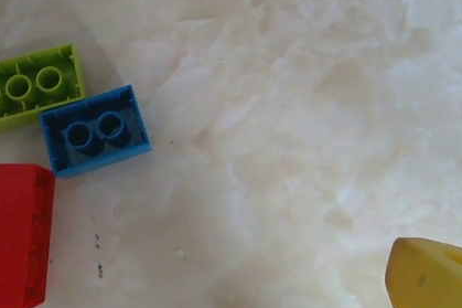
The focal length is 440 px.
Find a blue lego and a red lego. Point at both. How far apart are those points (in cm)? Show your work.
Blue lego: at (96, 131), depth: about 21.9 cm
Red lego: at (12, 255), depth: about 18.7 cm
Offset across the image: about 6.0 cm
Depth offset = 21.9 - 18.7 = 3.2 cm
Straight-line distance = sqrt(offset across the image^2 + depth offset^2) = sqrt(6.0^2 + 3.2^2) = 6.8 cm
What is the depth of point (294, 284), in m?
0.209
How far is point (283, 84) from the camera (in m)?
0.238
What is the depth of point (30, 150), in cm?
23.2
